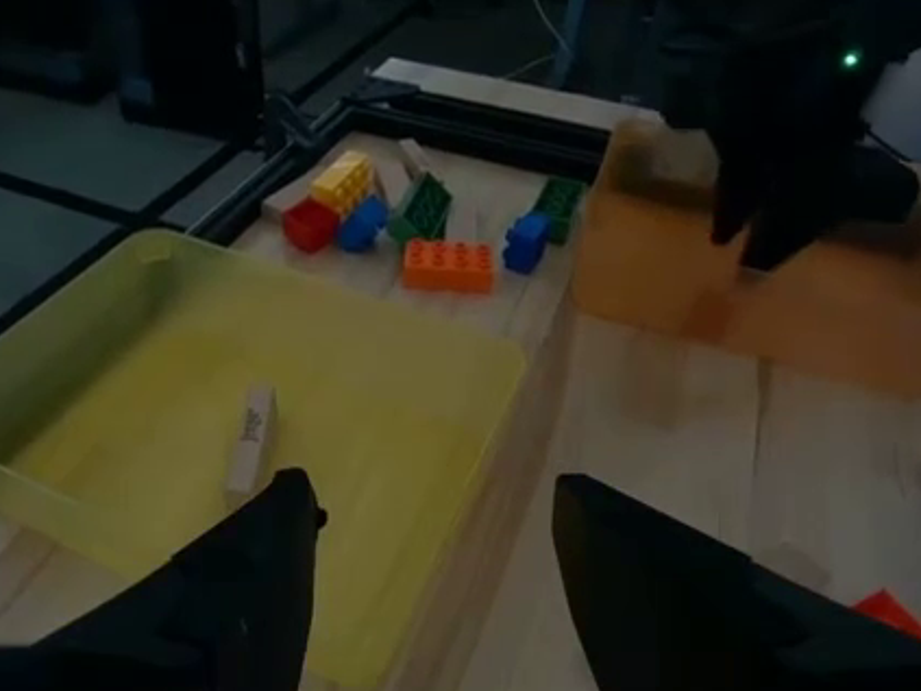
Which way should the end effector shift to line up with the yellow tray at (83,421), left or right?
left
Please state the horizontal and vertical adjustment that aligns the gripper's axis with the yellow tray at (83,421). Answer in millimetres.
left by 186 mm, down by 104 mm
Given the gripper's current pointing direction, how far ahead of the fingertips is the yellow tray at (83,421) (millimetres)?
283 mm
